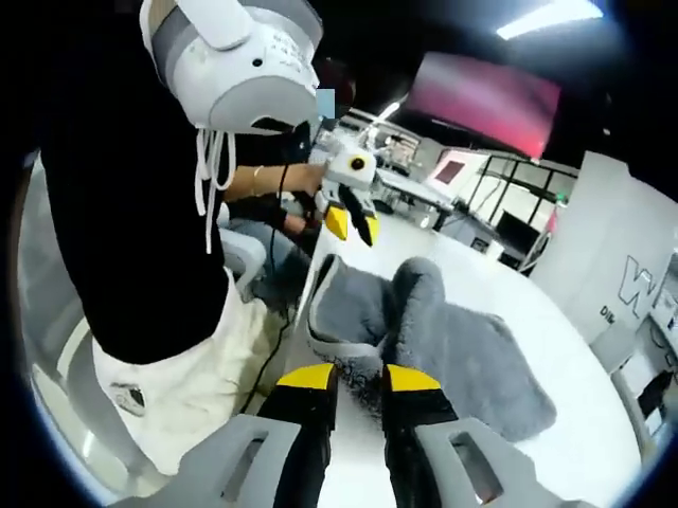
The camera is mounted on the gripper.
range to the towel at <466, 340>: 264 mm.
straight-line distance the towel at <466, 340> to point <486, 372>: 57 mm.
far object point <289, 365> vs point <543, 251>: Point <543, 251>.
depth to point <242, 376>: 271 mm.
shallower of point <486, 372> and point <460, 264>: Point <486, 372>.
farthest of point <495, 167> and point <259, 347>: Point <495, 167>.
